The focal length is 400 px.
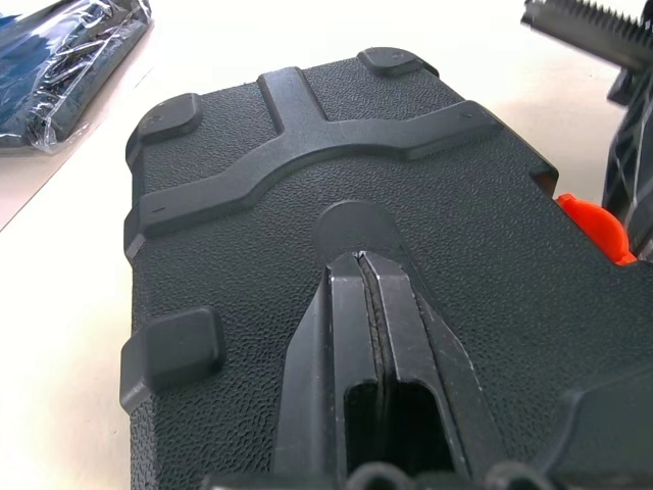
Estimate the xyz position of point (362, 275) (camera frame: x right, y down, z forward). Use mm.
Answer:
(7, 6, 83)

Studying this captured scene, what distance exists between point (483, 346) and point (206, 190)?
93 millimetres

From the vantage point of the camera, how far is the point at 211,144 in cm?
15.1

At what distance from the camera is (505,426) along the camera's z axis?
78 millimetres

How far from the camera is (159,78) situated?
1.075 feet

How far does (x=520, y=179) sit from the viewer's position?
12.2cm

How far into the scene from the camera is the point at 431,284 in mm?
102

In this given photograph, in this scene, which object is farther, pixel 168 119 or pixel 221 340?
pixel 168 119

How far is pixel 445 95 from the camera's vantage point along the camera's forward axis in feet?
0.51

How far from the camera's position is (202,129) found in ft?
0.52

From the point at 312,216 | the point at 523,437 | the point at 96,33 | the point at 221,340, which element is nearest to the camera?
the point at 523,437

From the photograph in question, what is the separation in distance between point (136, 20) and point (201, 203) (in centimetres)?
33.8

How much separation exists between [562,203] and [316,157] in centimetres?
7.6

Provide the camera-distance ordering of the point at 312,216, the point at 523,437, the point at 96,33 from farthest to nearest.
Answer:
the point at 96,33
the point at 312,216
the point at 523,437

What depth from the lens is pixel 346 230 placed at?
0.376 feet

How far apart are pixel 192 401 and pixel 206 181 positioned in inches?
2.81

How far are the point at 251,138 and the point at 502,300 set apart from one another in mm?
102

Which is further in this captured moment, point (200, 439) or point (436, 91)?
point (436, 91)

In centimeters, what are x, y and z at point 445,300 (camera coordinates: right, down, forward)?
(2.9, 1.3, 9.9)

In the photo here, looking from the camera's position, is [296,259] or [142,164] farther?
[142,164]

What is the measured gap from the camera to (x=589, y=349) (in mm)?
87

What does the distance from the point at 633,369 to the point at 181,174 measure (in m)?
0.14

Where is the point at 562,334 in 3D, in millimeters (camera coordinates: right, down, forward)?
(53, 20, 90)
